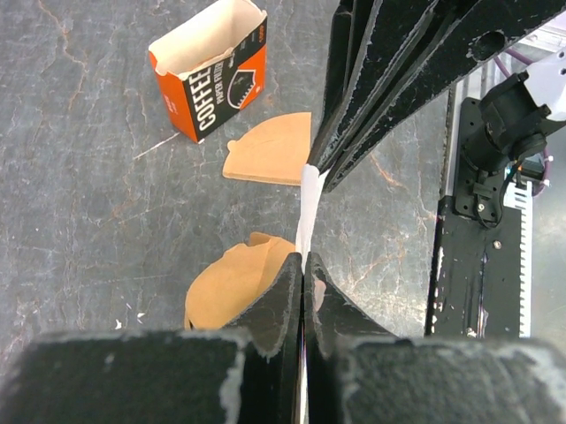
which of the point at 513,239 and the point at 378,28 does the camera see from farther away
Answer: the point at 513,239
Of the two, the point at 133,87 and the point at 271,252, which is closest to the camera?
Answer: the point at 271,252
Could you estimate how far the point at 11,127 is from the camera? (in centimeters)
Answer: 51.8 cm
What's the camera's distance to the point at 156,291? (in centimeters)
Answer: 45.5 cm
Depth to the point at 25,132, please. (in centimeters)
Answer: 51.7 cm
